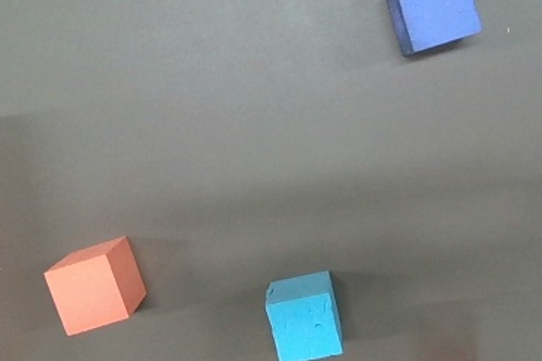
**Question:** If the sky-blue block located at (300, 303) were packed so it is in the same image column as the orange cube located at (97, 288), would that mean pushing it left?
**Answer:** yes

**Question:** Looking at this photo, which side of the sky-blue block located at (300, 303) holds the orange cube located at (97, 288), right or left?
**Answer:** left

